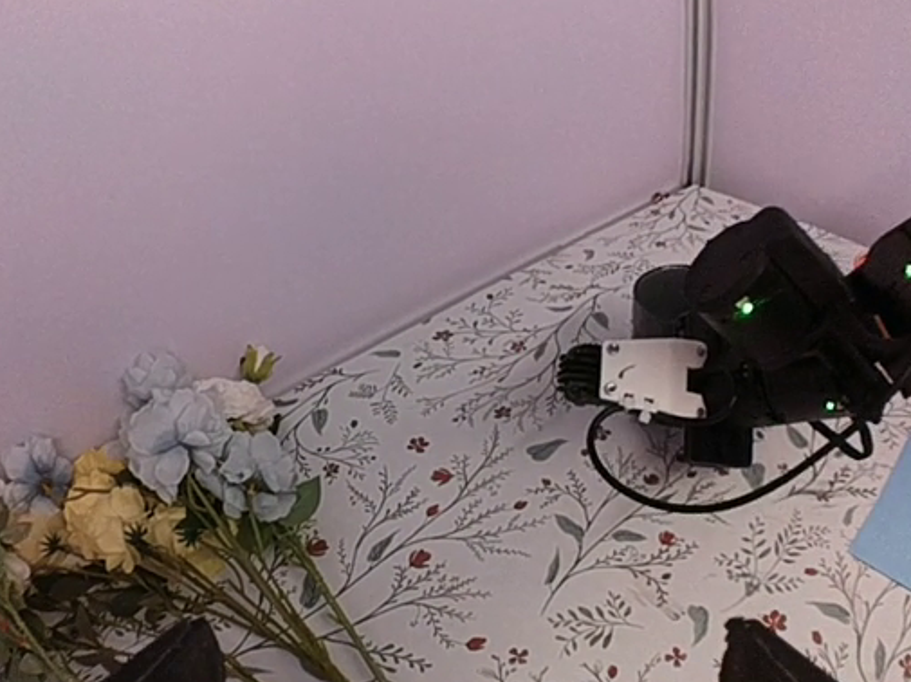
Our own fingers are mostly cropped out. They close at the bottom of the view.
- In 3D, how far are the fingertips from the yellow flower at pixel column 100, row 516? No need to be exact.
- 15 inches from the fingertips.
